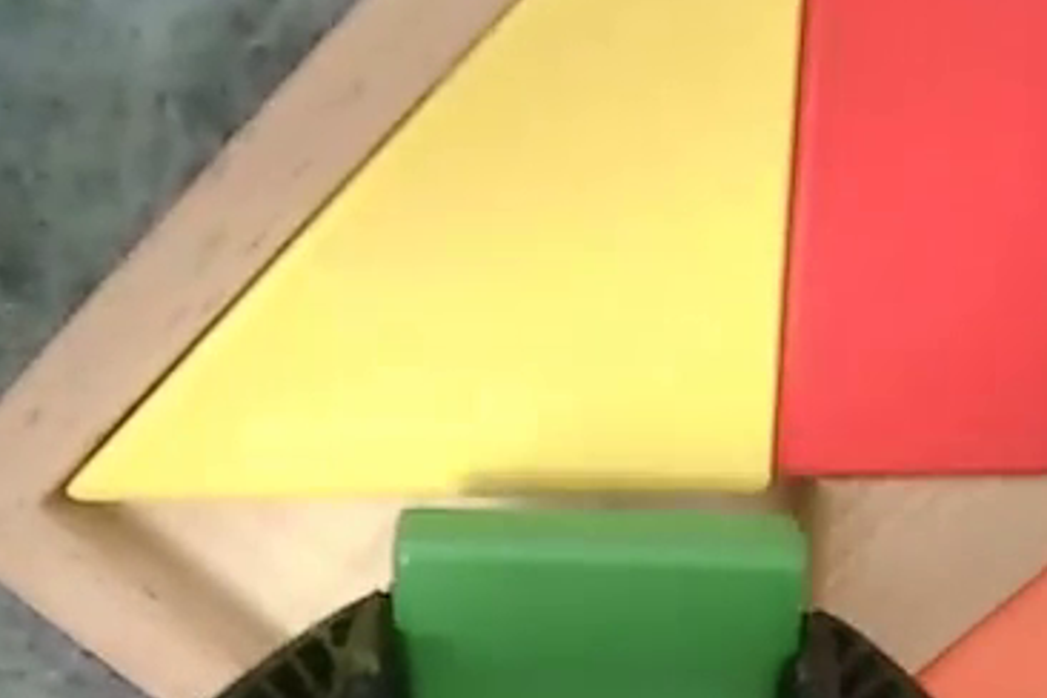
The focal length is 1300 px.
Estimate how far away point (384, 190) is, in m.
0.118
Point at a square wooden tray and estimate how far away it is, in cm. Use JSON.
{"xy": [12, 502], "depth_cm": 12.9}
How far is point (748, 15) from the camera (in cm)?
11.3
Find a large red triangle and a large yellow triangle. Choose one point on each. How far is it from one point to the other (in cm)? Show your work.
Large red triangle: pixel (1011, 244), depth: about 12.0 cm
Large yellow triangle: pixel (542, 296), depth: about 12.1 cm
Gap across the image: about 4.3 cm
Depth gap = 12.1 - 12.0 = 0.1 cm
Distance = sqrt(gap across the image^2 + depth gap^2) = sqrt(4.3^2 + 0.1^2) = 4.3 cm
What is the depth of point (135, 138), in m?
0.125
